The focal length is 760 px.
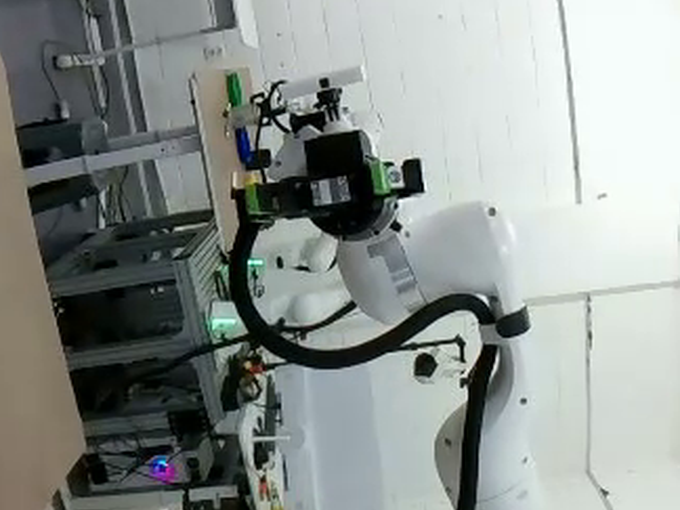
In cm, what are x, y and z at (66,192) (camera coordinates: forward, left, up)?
(270.4, 101.0, 25.3)

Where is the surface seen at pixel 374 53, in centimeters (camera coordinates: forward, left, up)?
(374.7, -17.3, 101.7)

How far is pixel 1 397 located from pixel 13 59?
7.873 feet

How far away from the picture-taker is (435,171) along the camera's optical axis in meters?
3.85

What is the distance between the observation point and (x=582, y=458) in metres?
4.08

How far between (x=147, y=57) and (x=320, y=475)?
2423mm

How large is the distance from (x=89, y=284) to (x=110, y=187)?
114.5 cm

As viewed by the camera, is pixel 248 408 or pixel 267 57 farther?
pixel 267 57

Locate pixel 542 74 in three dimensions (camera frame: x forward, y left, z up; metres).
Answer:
(3.681, -1.007, 0.924)

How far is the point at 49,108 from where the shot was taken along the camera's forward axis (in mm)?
3162

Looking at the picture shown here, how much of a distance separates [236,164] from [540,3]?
193.4 centimetres

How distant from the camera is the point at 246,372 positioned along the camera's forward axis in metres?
2.67

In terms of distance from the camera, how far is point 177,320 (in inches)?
105.24

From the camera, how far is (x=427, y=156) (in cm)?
383.4

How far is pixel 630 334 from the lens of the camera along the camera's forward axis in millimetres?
3904

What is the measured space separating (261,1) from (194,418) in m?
2.17

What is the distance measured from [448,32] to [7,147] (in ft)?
10.02

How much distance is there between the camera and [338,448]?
2.56m

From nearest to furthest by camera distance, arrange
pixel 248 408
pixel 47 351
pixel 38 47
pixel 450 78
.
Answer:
pixel 47 351 < pixel 248 408 < pixel 38 47 < pixel 450 78

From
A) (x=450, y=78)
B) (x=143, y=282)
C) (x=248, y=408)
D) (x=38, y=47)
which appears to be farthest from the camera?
(x=450, y=78)

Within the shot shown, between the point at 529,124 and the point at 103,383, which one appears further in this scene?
the point at 529,124

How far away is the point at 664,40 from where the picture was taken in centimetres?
355.9

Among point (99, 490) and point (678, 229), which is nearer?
point (99, 490)
